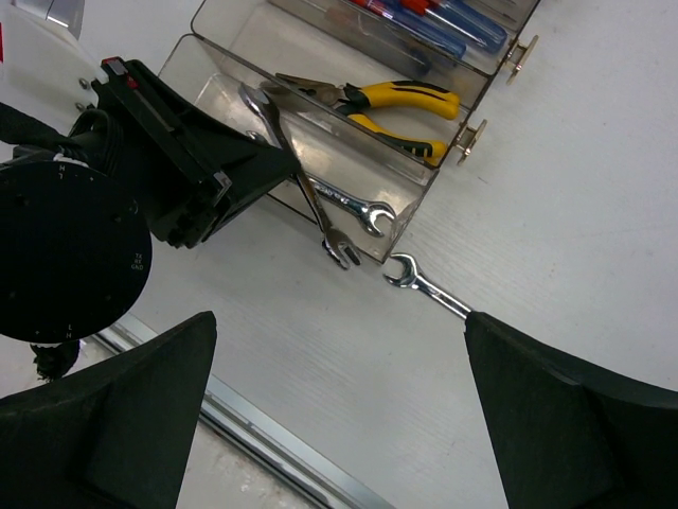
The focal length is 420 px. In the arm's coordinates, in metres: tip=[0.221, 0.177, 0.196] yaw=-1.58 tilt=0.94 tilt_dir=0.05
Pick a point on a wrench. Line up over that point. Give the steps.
Wrench: at (413, 278)
Spot straight below the gripper: (360, 307)
Gap right in the picture: about 0.045 m
Gap up in the picture: about 0.024 m
Picture right, in the arm's axes = (cos(yaw), sin(yaw)) = (cos(-1.58), sin(-1.58)) = (-0.009, -1.000)
Picture up, in the arm's axes = (-sin(yaw), cos(yaw)) = (1.000, -0.009)
Move = gap right * picture right + gap up * picture up = 0.045 * (-0.009, -1.000) + 0.024 * (1.000, -0.009) = (0.024, -0.045) m
Target = tip + move = (0.221, 0.177) + (0.024, -0.045) = (0.245, 0.132) m
Distance to move = sqrt(0.024^2 + (-0.045)^2) = 0.051 m
Lined up already (within 0.02 m)? 0.051 >= 0.02, so no
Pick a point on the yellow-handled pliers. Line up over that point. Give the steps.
Yellow-handled pliers: at (350, 100)
Spot straight below the gripper: (360, 307)
Gap right in the picture: about -0.006 m
Gap up in the picture: about 0.170 m
Picture right, in the arm's axes = (cos(yaw), sin(yaw)) = (cos(-1.58), sin(-1.58)) = (-0.009, -1.000)
Picture up, in the arm's axes = (-sin(yaw), cos(yaw)) = (1.000, -0.009)
Move = gap right * picture right + gap up * picture up = -0.006 * (-0.009, -1.000) + 0.170 * (1.000, -0.009) = (0.170, 0.004) m
Target = tip + move = (0.221, 0.177) + (0.170, 0.004) = (0.391, 0.181) m
Distance to move = sqrt(0.170^2 + 0.004^2) = 0.170 m
Lined up already (within 0.02 m)? 0.170 >= 0.02, so no
